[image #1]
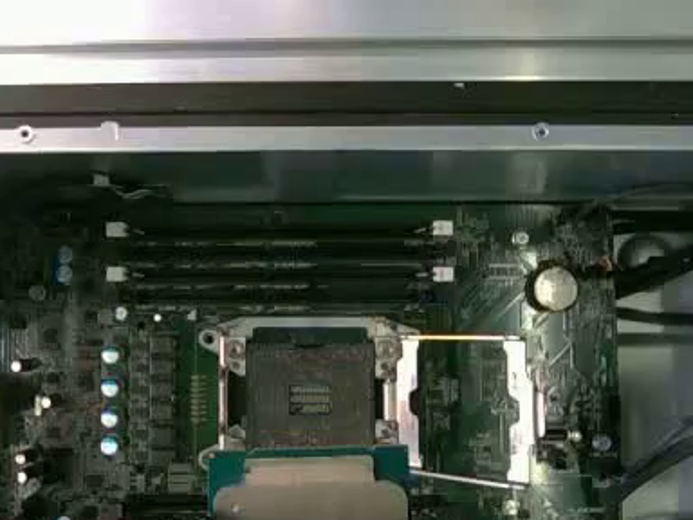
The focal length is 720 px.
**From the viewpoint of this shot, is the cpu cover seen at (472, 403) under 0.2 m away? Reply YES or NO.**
NO

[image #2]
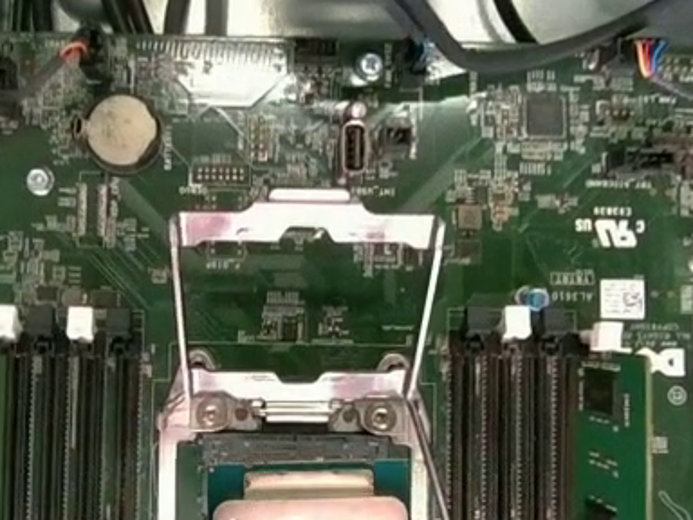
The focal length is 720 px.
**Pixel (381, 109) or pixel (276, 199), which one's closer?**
Pixel (276, 199)

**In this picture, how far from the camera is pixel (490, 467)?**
Roughly 0.203 m

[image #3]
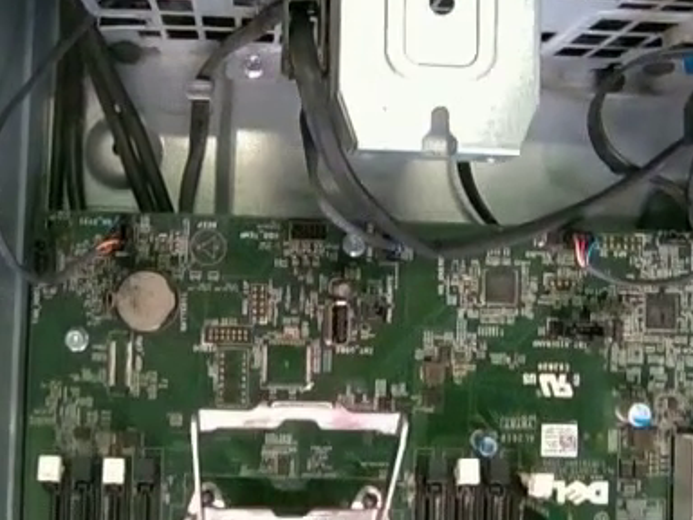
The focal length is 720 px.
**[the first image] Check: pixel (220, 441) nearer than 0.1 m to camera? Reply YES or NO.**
NO

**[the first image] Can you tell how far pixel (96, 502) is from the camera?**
Roughly 0.319 m

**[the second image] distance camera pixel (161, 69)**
Roughly 0.204 m

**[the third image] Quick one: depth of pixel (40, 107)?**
Roughly 0.243 m

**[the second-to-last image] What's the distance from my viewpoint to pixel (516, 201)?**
Roughly 0.214 m

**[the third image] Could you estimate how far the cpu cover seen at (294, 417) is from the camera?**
Roughly 0.244 m

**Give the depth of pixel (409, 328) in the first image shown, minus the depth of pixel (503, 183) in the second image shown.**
0.124 m

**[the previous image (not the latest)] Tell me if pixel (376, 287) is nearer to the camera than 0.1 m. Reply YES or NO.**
NO

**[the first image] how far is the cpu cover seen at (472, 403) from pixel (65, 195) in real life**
Roughly 0.208 m

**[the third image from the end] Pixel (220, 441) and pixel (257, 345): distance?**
Roughly 0.046 m

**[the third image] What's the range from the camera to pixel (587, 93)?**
Roughly 0.280 m

